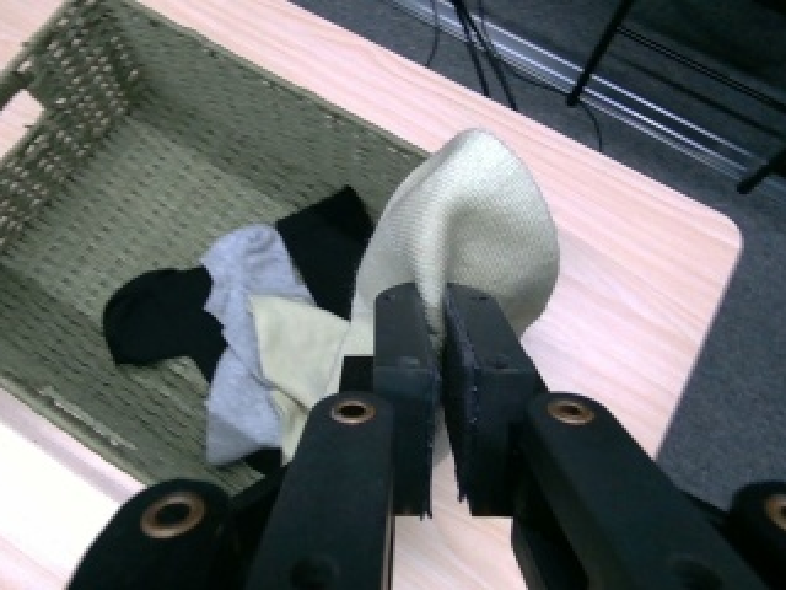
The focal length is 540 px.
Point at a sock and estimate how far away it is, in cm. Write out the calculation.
Pixel: (158, 325)
Edges: (104, 324), (219, 324)
Size in pixels = 219 - 104 = 115 px
Physical size ≈ 9.3 cm
Depth = focal length · physical size / size in pixels = 540 · 9.3 / 115 = 43.7 cm
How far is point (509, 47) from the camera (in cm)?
126.5
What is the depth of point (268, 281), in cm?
43.0
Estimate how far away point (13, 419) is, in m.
0.416
